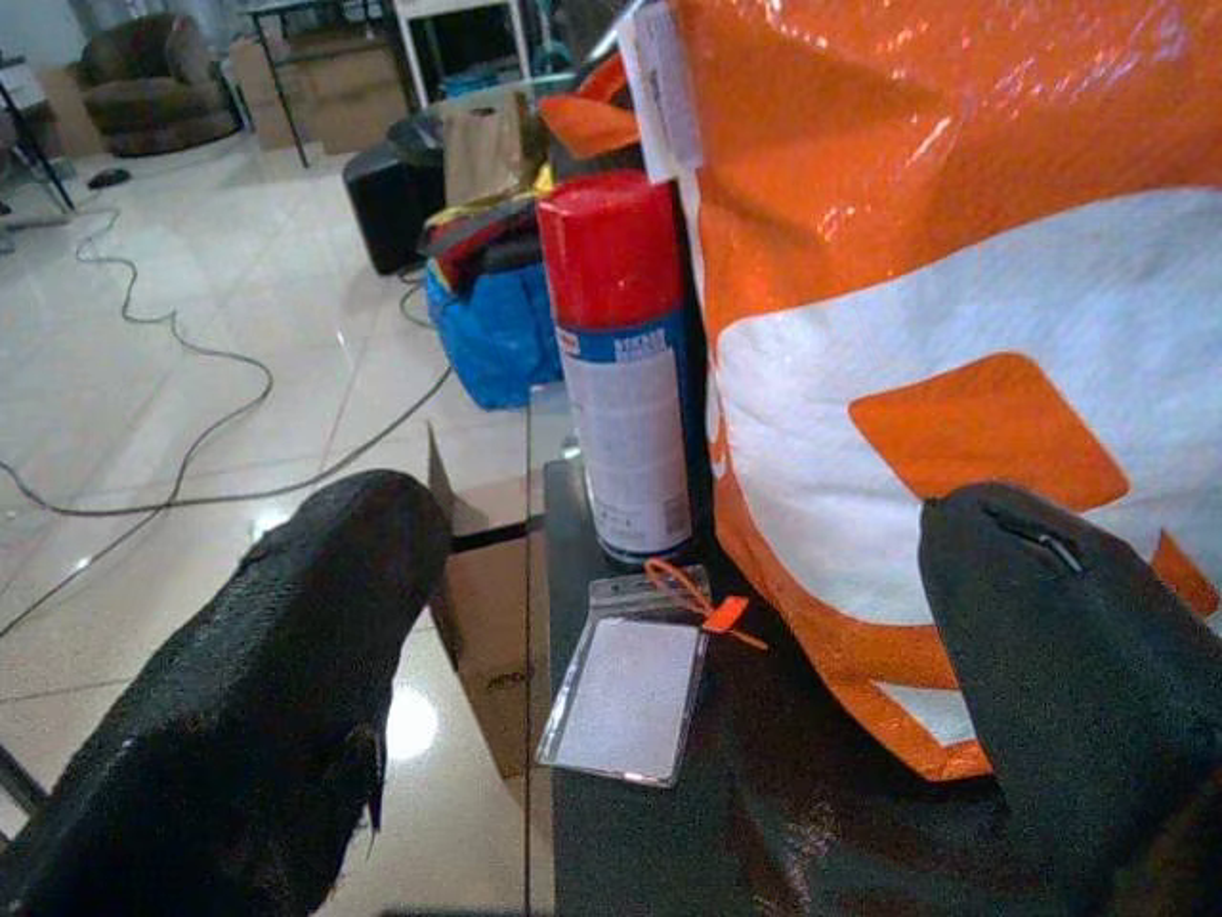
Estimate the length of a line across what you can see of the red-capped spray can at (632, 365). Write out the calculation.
Actual size ≈ 5.7 cm
Endpoints: (565, 376), (687, 357)
Apparent size = √((687 - 565)² + (376 - 357)²) = 123 px
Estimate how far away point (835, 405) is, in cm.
23.2
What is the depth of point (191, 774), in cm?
5.7
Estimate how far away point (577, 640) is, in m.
0.387
